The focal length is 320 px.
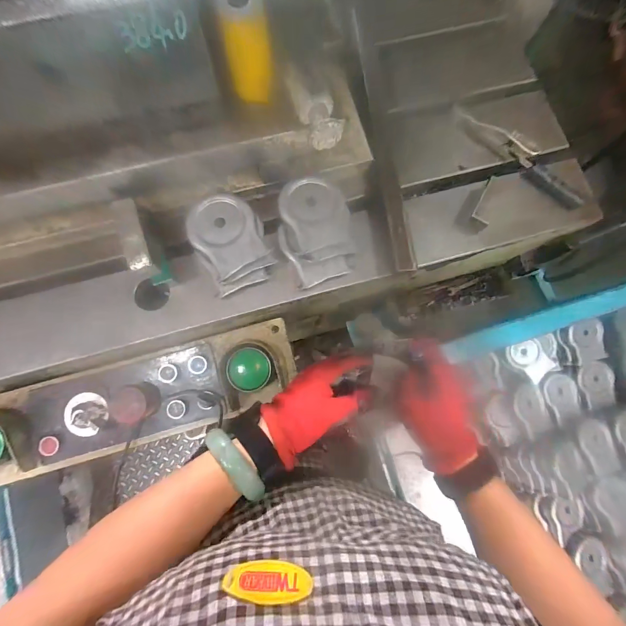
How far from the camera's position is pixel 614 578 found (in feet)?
2.558

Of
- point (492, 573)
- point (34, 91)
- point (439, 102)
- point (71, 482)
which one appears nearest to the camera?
point (492, 573)

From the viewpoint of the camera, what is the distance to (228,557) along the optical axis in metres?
0.196

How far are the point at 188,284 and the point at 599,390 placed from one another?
1.088m

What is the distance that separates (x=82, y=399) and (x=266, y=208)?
0.432 meters

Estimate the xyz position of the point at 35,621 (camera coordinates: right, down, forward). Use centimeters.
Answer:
(-17.4, 19.4, 20.2)

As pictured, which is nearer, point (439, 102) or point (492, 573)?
point (492, 573)

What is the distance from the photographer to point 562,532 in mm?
794

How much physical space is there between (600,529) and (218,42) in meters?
1.254

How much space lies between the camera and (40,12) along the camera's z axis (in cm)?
26.2

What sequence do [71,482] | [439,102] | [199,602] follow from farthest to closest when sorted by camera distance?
[71,482] → [439,102] → [199,602]

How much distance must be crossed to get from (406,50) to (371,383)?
0.588m

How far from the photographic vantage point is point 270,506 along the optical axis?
28.1 centimetres

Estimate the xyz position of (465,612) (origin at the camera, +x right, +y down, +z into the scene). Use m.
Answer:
(0.082, 0.161, 0.173)

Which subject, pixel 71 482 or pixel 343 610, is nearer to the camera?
pixel 343 610

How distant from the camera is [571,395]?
0.871 meters

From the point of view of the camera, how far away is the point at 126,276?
510 millimetres

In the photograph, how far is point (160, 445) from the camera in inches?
20.62

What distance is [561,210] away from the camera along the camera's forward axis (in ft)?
1.871

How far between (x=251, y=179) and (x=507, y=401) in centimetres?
83.2

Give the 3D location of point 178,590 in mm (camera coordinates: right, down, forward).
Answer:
(-74, 153, 178)

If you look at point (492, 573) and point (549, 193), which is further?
point (549, 193)

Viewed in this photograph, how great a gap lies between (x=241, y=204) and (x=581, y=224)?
23.51 inches
